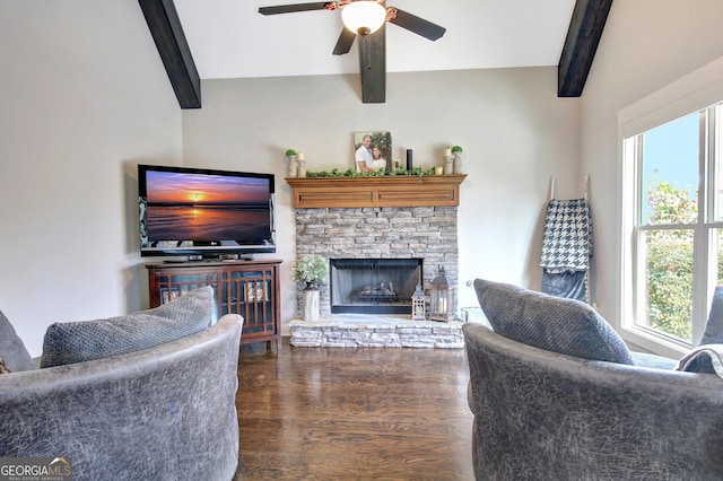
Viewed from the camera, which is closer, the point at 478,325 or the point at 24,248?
the point at 478,325

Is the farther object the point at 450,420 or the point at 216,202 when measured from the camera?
the point at 216,202

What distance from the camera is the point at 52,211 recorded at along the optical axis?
2225 mm

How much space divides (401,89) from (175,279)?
10.0 feet

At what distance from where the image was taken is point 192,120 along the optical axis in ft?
11.8

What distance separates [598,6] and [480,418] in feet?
12.0

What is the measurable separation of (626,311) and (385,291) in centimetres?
227

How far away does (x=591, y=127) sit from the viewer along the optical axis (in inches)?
125

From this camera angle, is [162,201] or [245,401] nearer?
[245,401]

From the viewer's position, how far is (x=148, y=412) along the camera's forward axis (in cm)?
104

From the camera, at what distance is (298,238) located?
355 centimetres

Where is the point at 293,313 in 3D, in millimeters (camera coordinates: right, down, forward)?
(-802, 855, 3615)

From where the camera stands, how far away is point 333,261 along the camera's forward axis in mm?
3625

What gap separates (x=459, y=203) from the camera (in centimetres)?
341

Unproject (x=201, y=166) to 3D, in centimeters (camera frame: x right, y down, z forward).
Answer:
(-187, -86, 360)

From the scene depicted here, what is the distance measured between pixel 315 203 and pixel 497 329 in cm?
256

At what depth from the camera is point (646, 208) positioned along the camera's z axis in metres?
2.58

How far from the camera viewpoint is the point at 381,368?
104 inches

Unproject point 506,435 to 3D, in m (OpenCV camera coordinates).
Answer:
(0.54, 0.72, 1.14)

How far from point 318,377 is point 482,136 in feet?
9.88

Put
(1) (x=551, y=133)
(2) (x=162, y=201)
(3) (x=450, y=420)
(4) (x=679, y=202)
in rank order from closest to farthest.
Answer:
(3) (x=450, y=420), (4) (x=679, y=202), (2) (x=162, y=201), (1) (x=551, y=133)

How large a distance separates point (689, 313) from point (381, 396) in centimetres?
227

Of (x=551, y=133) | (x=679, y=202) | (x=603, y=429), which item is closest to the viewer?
(x=603, y=429)
